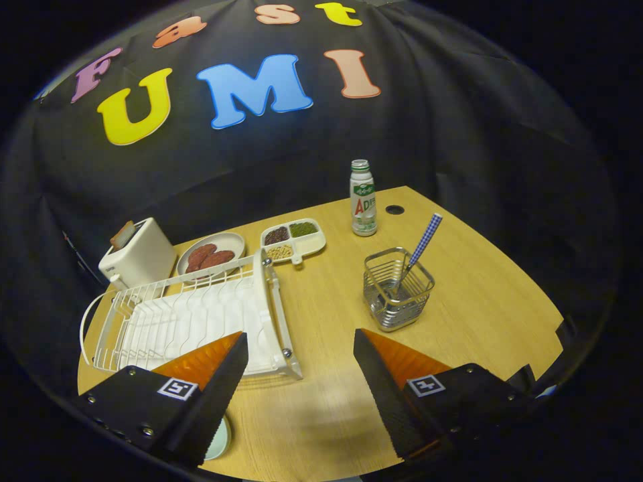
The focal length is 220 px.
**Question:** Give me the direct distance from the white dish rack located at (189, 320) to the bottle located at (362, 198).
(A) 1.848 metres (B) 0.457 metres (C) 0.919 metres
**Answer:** B

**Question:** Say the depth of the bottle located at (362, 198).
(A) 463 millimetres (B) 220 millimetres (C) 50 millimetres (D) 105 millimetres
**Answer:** A

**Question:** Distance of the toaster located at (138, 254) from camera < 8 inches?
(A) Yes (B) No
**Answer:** B

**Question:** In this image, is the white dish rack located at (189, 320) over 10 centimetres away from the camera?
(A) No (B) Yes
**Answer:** B

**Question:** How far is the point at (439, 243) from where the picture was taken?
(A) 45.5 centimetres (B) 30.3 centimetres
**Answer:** A

